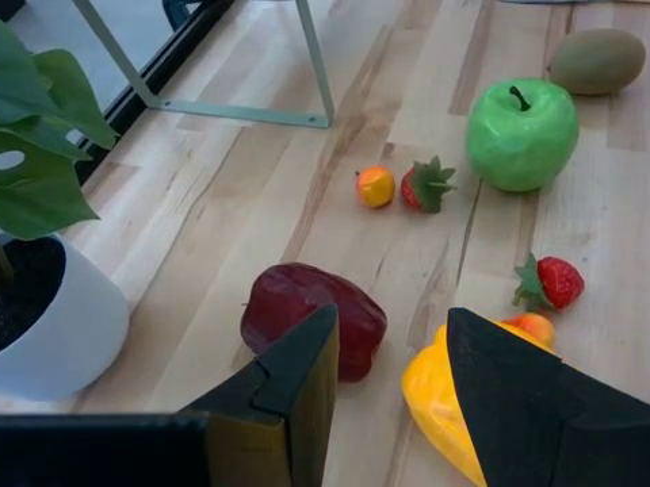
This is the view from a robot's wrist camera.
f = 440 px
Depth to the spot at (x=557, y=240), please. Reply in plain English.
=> The spot at (x=557, y=240) sits 11.6 inches from the camera.
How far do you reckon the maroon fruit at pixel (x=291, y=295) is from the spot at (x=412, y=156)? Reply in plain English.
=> Going straight from the maroon fruit at pixel (x=291, y=295) to the spot at (x=412, y=156) covers 7.2 inches.
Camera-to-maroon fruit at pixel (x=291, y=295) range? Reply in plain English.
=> The depth at the maroon fruit at pixel (x=291, y=295) is 9.6 inches.
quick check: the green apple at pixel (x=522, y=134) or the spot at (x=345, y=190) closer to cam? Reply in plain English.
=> Out of the green apple at pixel (x=522, y=134) and the spot at (x=345, y=190), closest to the camera is the green apple at pixel (x=522, y=134).
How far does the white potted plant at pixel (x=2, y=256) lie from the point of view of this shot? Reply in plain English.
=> The distance from the camera to the white potted plant at pixel (x=2, y=256) is 9.8 inches.
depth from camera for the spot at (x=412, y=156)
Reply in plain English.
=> The camera is separated from the spot at (x=412, y=156) by 14.4 inches.
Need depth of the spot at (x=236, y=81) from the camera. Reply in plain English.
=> The z-distance from the camera to the spot at (x=236, y=81) is 18.8 inches.
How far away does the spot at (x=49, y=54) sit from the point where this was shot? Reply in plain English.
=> The depth at the spot at (x=49, y=54) is 8.5 inches.
